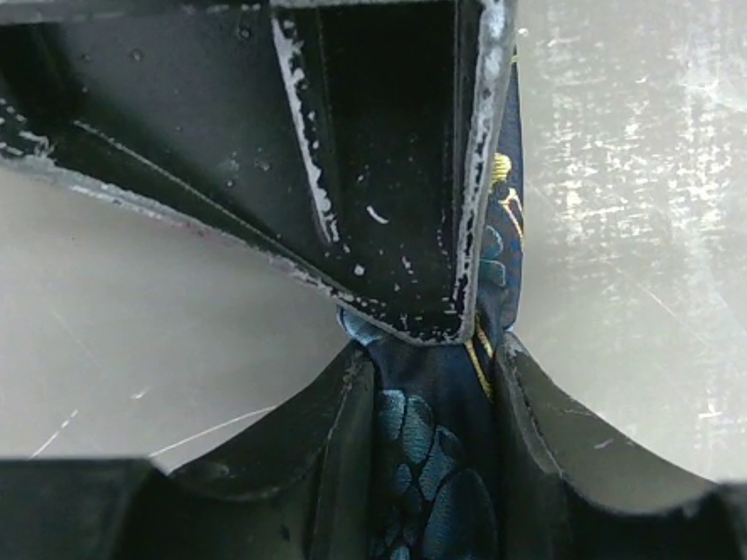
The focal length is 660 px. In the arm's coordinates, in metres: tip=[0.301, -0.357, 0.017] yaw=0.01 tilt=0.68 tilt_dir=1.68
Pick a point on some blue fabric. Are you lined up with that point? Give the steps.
Blue fabric: at (436, 498)
Going straight down, the gripper lands at: (436, 349)
Error right in the picture ≈ 0.004 m
Error up in the picture ≈ -0.016 m
Picture right, in the arm's axes = (cos(yaw), sin(yaw)) = (cos(0.01), sin(0.01)) = (1.000, 0.010)
Picture up, in the arm's axes = (-sin(yaw), cos(yaw)) = (-0.010, 1.000)
Move = error right * picture right + error up * picture up = 0.004 * (1.000, 0.010) + (-0.016) * (-0.010, 1.000) = (0.004, -0.016) m
Goal = tip + move = (0.301, -0.357) + (0.004, -0.016) = (0.305, -0.373) m
Length of the move = sqrt(0.004^2 + (-0.016)^2) = 0.016 m
Lined up (within 0.02 m)? 0.016 < 0.02, so yes
